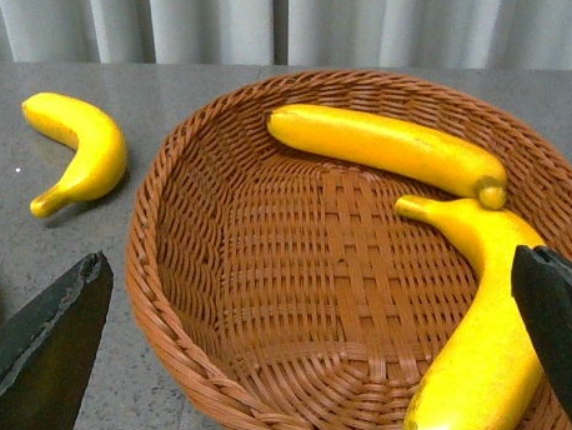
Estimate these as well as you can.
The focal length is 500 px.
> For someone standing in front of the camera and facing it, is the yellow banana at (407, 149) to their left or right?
Left.
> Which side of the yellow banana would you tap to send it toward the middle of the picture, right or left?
Right.
